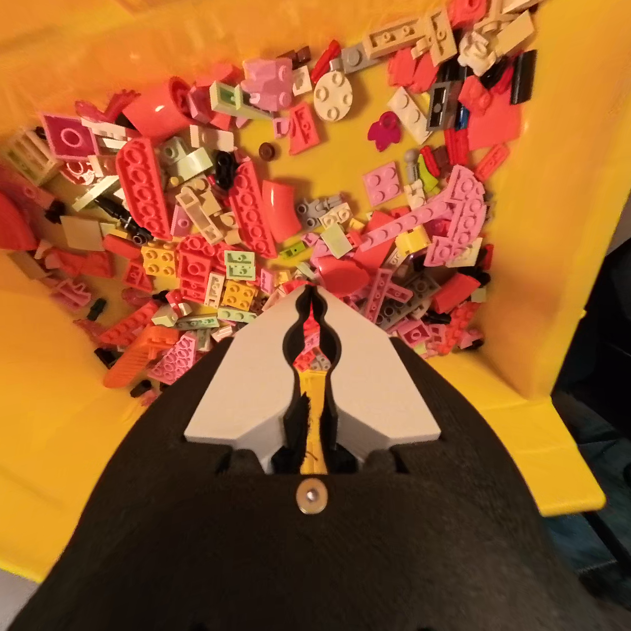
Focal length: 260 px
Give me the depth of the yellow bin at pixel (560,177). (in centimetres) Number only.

10.9

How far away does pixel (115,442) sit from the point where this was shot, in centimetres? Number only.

18.1

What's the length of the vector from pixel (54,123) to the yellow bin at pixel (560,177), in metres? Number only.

0.208

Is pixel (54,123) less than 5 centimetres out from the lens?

nope

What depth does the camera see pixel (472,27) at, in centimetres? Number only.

10.4

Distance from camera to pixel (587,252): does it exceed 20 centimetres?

nope

